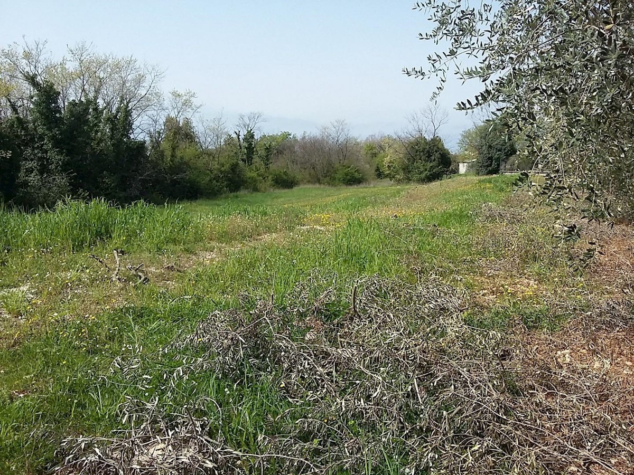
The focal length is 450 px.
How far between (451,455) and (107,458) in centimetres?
182

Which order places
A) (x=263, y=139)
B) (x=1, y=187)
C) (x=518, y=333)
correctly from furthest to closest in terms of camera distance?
(x=263, y=139) > (x=1, y=187) > (x=518, y=333)

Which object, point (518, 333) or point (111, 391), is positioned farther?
point (518, 333)

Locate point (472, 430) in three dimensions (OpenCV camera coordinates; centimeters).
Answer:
(90, 111, 257)

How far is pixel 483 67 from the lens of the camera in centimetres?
308

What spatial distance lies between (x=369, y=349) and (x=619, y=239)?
614 cm

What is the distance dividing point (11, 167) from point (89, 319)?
17.6 meters

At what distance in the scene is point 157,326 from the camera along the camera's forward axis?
4.34 metres

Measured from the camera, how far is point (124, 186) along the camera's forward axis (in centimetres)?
2516

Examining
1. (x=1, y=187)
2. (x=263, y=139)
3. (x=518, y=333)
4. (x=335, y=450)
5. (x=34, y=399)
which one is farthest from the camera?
(x=263, y=139)

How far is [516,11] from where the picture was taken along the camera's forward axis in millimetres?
3010

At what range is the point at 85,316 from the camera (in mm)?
4625

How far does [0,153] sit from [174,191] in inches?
498

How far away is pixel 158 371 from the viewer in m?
3.30

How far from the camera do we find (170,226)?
29.4 ft

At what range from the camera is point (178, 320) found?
4559 millimetres

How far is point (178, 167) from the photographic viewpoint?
97.0 feet

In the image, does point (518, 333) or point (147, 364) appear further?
point (518, 333)

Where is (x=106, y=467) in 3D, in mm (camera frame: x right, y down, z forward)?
(-1126, 1236, 2389)

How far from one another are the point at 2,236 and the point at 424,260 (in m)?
6.80

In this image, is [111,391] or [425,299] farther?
[425,299]

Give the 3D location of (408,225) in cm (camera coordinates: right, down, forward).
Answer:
(193, -26, 941)

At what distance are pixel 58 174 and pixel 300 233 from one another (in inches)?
602
